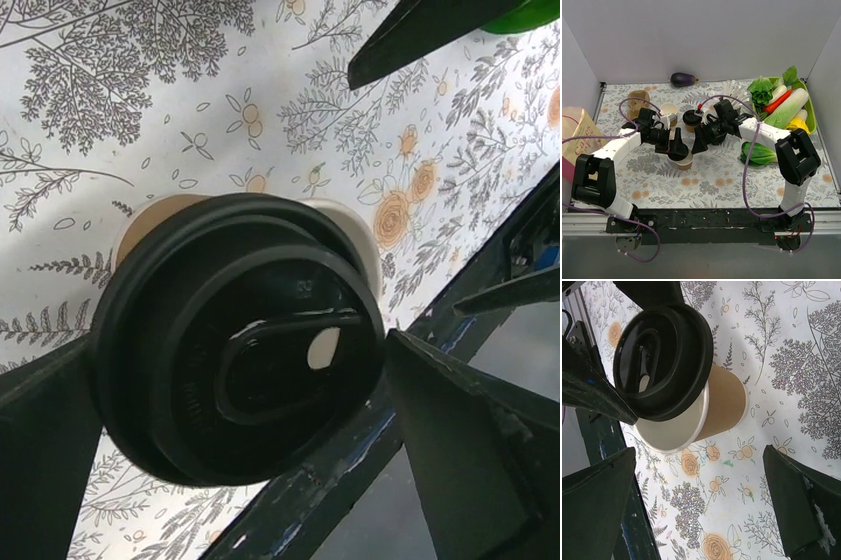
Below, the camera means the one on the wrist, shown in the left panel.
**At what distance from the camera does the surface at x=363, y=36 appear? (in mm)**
262

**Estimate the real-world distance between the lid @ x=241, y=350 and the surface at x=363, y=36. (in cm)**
22.2

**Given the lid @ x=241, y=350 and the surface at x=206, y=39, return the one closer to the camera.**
lid @ x=241, y=350

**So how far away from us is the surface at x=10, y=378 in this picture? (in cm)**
9.5

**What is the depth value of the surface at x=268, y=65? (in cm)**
22.6

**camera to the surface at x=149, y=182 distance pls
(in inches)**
8.0

